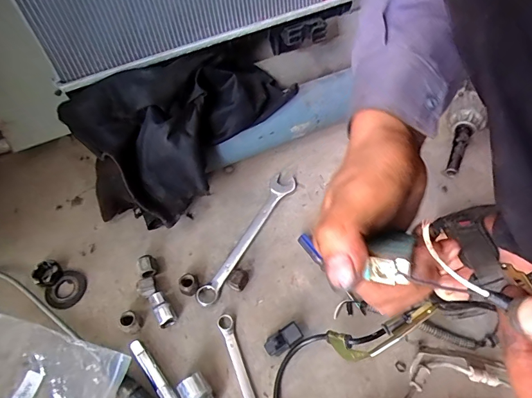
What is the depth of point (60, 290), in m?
0.46
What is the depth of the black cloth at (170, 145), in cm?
50.1
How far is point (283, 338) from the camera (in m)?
0.41
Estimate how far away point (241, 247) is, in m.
0.49
